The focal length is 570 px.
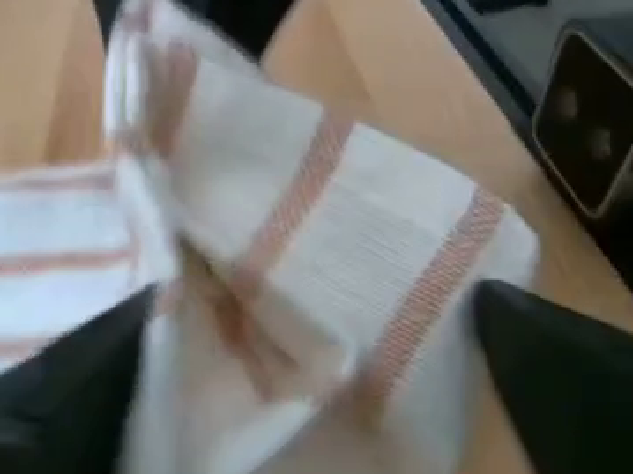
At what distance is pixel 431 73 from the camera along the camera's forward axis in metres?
0.249

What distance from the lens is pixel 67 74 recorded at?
0.291m

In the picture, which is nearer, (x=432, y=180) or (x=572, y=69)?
(x=432, y=180)

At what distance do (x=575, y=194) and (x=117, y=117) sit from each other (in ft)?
0.441

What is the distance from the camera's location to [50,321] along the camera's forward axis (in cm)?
18.2

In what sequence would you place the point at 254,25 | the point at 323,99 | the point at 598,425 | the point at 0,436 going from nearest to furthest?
the point at 0,436 → the point at 598,425 → the point at 254,25 → the point at 323,99

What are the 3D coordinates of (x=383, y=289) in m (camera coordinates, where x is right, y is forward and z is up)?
(0.013, 0.112, -0.010)

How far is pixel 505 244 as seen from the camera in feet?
0.370

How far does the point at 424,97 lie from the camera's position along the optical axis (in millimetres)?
237

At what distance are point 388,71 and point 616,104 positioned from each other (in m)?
0.117

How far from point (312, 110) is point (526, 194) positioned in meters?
0.104

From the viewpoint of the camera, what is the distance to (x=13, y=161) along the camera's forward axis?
0.808 ft

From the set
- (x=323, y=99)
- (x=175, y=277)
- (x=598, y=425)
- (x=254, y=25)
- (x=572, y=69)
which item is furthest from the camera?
(x=323, y=99)

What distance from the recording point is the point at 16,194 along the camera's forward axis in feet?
0.738

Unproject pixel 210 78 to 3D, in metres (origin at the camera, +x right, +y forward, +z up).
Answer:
(-0.023, 0.120, 0.034)

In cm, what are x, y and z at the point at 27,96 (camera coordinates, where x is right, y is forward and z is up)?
(-15.0, 28.3, 7.3)

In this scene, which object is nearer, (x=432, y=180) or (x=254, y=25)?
(x=432, y=180)

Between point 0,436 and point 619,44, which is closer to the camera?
point 0,436

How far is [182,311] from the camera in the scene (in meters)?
0.110

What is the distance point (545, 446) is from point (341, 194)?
0.186 feet

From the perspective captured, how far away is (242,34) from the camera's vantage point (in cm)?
13.5

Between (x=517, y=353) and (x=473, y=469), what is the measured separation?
0.177 ft
